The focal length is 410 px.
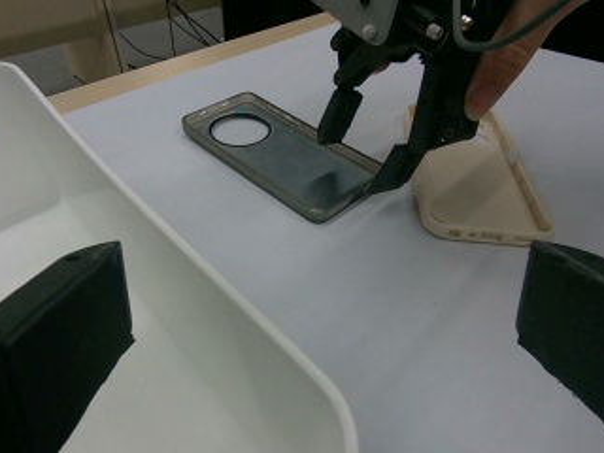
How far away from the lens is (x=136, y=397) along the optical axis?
184 mm

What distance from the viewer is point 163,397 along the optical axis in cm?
18.5

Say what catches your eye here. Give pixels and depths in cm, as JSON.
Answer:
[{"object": "beige case", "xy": [480, 189], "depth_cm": 31.1}, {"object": "grey case", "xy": [278, 155], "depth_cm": 33.1}]

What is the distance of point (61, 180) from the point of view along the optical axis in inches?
9.90

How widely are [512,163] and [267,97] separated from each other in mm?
234

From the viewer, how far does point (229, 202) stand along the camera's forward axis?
11.43 inches

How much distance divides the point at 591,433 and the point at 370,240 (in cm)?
14.5

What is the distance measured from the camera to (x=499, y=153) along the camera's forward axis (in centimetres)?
34.8

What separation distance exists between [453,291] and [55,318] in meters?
0.22

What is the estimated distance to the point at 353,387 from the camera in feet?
0.64

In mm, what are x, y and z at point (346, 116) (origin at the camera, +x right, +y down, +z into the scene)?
(32, -80, 296)

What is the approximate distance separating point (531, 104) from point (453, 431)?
0.35m

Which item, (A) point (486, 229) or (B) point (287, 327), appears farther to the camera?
(A) point (486, 229)

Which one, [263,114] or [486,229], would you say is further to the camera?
[263,114]

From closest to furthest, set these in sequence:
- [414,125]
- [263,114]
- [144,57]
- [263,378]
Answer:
[263,378] < [414,125] < [263,114] < [144,57]

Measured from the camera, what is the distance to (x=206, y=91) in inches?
16.49

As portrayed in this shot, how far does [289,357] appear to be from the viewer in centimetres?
10.1

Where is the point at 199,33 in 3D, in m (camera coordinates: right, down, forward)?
(-0.469, -0.882, 1.846)
